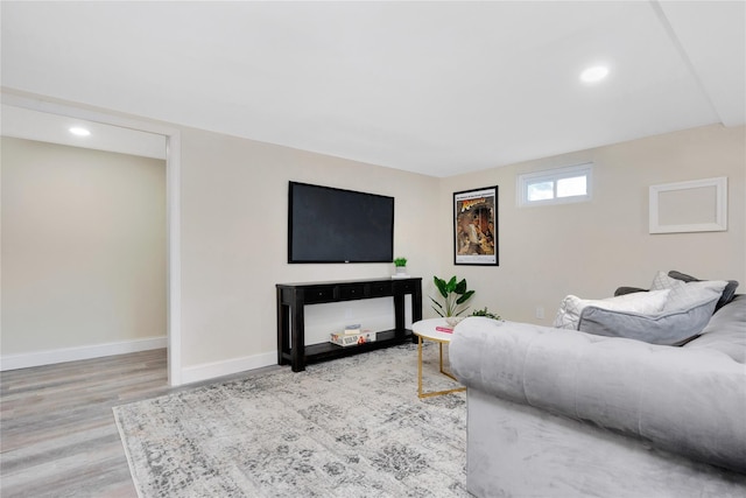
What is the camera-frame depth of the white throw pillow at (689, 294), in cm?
156.6
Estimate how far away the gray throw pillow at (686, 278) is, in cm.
206.7
